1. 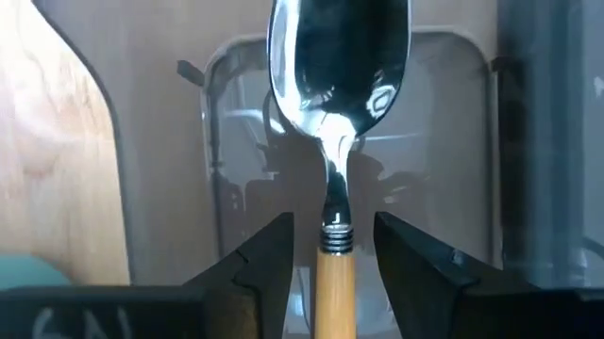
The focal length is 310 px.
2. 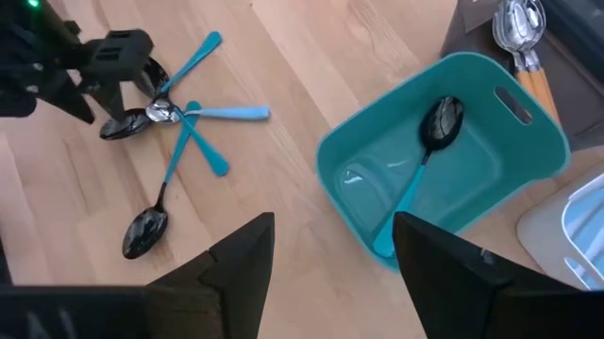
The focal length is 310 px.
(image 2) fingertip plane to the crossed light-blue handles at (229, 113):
28.7 centimeters.
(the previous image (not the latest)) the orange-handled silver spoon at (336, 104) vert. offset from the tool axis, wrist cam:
4.2 centimeters up.
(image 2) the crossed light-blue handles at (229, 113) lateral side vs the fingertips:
Left.
